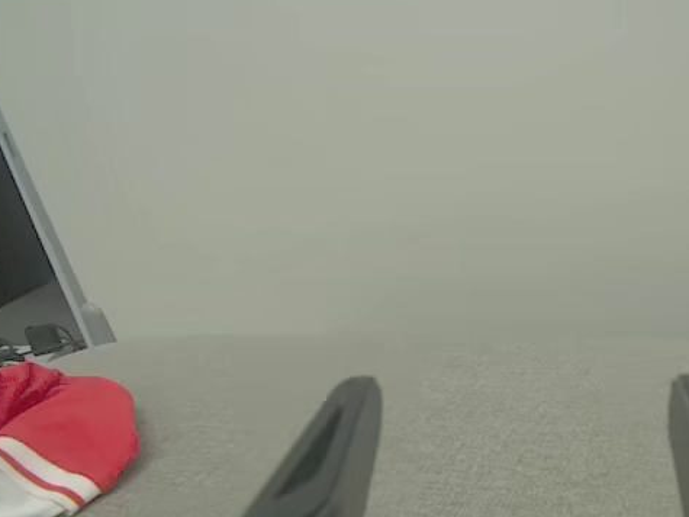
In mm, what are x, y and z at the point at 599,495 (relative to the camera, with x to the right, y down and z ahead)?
(94, 89, 251)

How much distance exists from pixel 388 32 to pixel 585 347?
45.0 centimetres

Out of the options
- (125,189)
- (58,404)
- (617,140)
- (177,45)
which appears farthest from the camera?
(125,189)

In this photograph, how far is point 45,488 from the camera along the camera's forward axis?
0.360 metres

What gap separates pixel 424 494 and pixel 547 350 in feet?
0.488

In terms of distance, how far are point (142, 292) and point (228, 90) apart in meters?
0.355

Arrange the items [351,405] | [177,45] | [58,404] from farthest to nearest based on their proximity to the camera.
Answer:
[177,45], [58,404], [351,405]

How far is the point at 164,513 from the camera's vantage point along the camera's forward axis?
331 mm

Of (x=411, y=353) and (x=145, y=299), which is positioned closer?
(x=411, y=353)

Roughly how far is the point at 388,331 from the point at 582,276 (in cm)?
26.3

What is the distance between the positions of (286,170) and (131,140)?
0.232m

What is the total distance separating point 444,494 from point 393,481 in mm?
26

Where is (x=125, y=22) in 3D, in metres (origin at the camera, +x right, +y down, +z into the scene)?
(-0.242, -0.267, 0.923)

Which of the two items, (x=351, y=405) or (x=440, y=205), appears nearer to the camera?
(x=351, y=405)

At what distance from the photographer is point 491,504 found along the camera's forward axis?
0.867 feet

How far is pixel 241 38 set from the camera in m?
0.840

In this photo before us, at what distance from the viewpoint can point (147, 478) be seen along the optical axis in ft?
1.202

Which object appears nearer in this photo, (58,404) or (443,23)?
(58,404)

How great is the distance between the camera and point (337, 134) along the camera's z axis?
2.663 feet

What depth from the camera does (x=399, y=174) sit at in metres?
0.785

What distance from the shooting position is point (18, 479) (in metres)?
0.365

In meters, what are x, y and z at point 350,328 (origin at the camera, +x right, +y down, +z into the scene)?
(0.007, 0.086, 0.897)

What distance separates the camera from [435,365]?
41.3 cm
